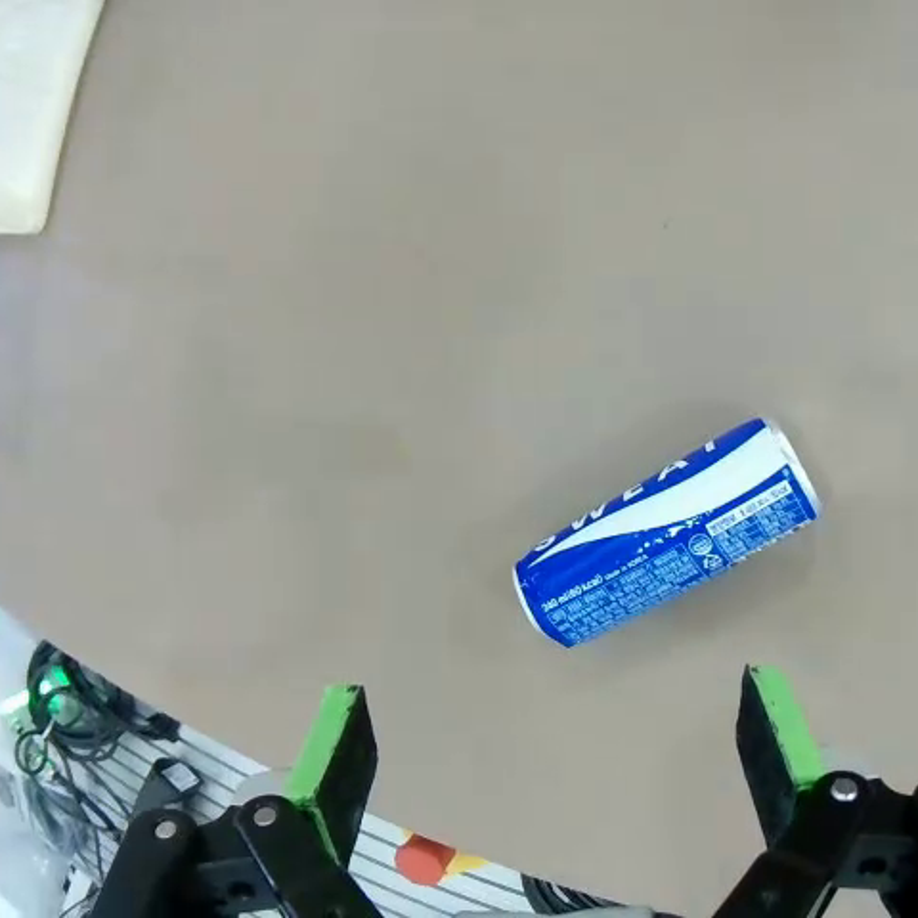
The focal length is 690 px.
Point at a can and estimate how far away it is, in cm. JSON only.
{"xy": [729, 498], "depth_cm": 25.6}
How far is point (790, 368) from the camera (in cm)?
28.0
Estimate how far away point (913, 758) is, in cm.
27.9
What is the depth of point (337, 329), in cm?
35.0
